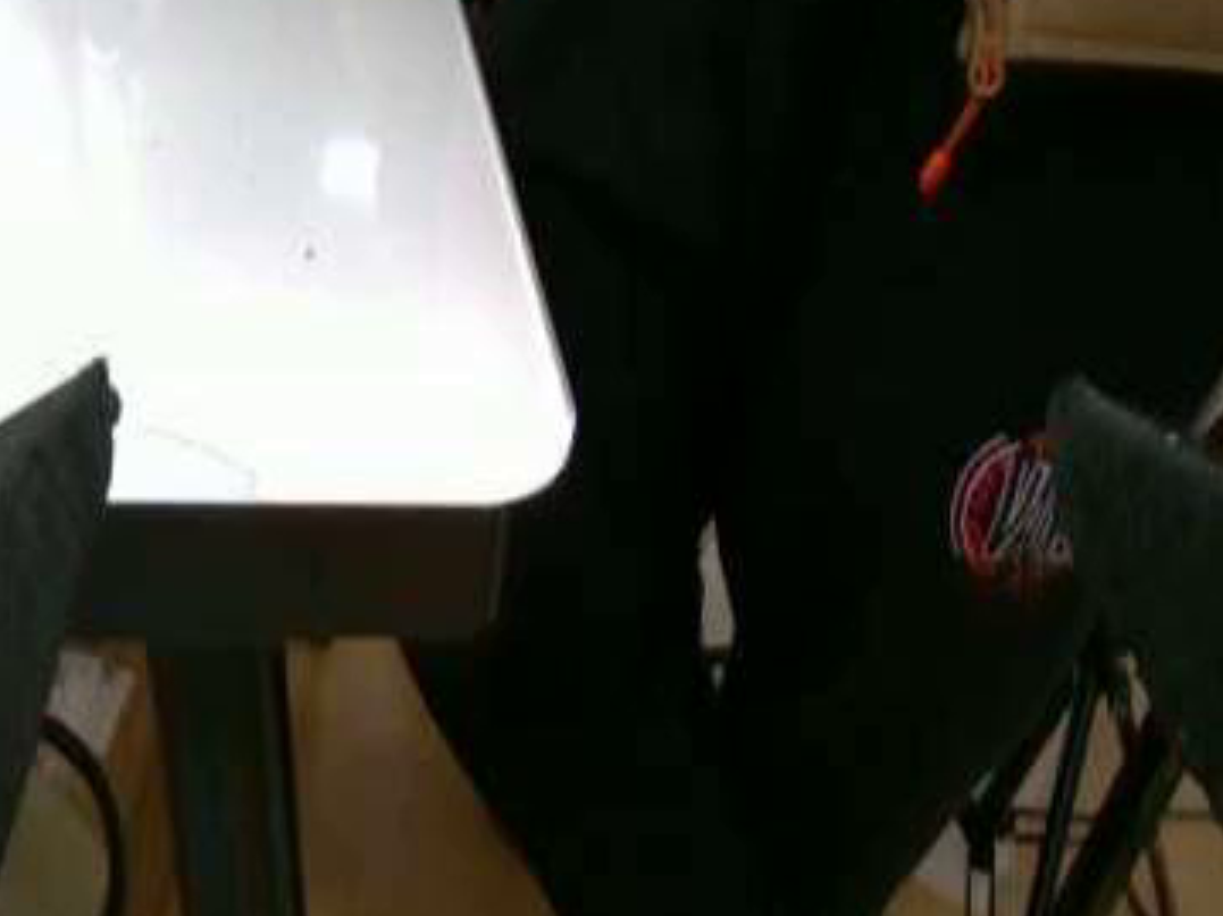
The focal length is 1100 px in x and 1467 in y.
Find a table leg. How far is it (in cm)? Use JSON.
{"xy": [219, 699], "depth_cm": 32.6}
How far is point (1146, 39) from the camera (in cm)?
35.4
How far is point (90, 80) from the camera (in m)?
0.363
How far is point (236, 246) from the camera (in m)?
0.304
